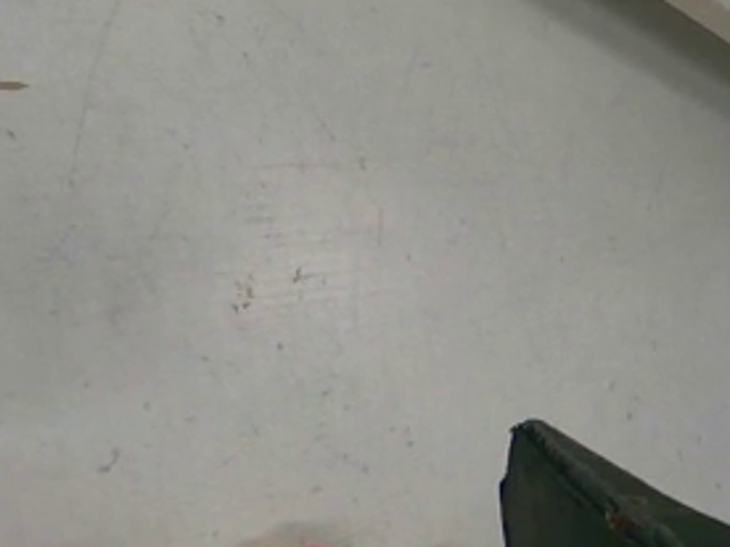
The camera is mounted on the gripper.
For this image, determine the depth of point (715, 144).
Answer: It's roughly 57.0 centimeters from the lens.
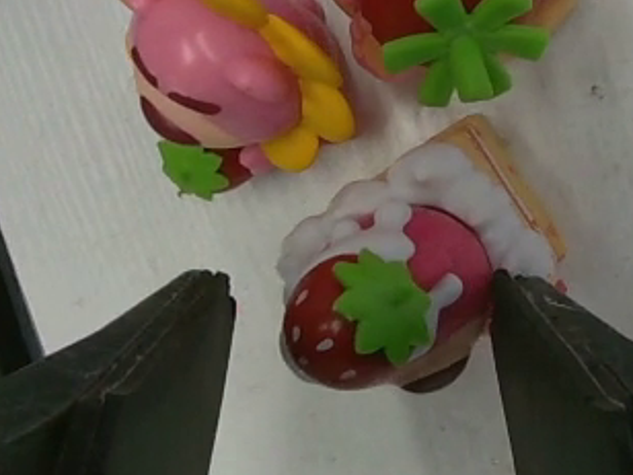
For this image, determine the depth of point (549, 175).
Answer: It's roughly 17.3 centimeters from the lens.
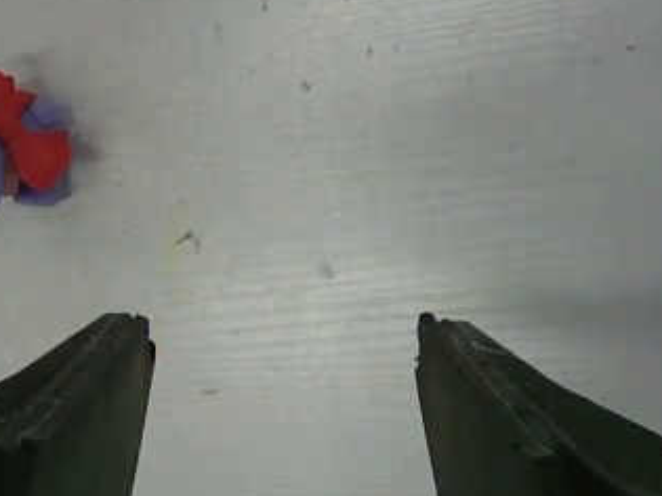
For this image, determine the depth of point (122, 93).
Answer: It's roughly 25.4 centimeters from the lens.
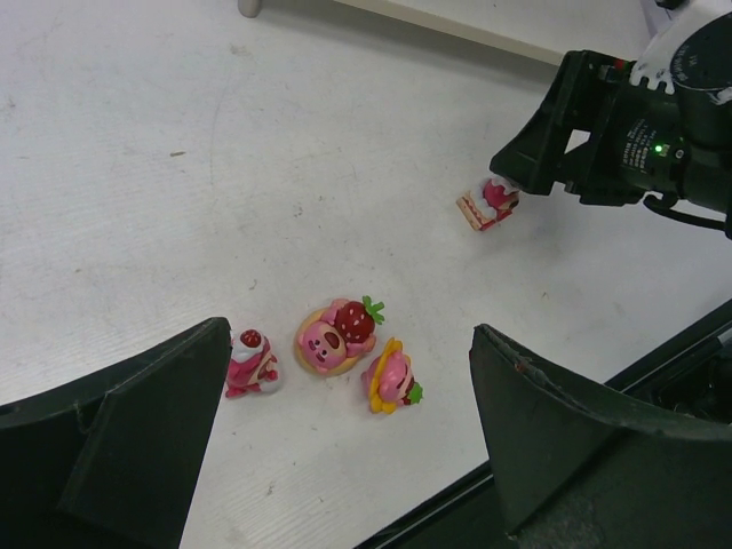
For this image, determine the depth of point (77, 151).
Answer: It's roughly 35.1 centimeters from the lens.
